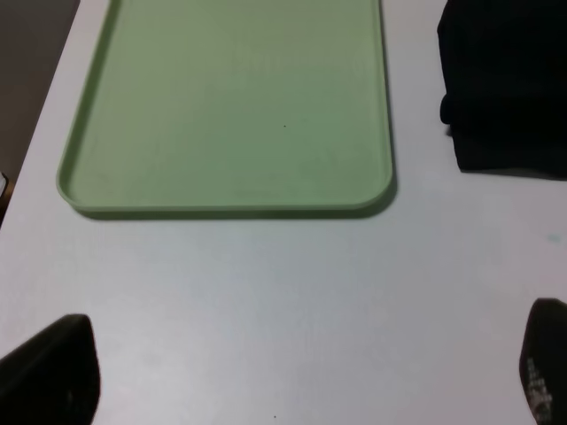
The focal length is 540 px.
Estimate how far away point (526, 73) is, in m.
0.44
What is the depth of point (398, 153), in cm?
44.0
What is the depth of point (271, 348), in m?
0.36
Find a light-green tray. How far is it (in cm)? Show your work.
Position in the image: (223, 105)
Edges: (79, 108), (386, 102)
Size in the image = √((386 − 79)² + (108 − 102)²) = 307 px
Physical size ≈ 26.9 cm
Distance = focal length × physical size / size in the image = 540 × 26.9 / 307 = 47.3 cm
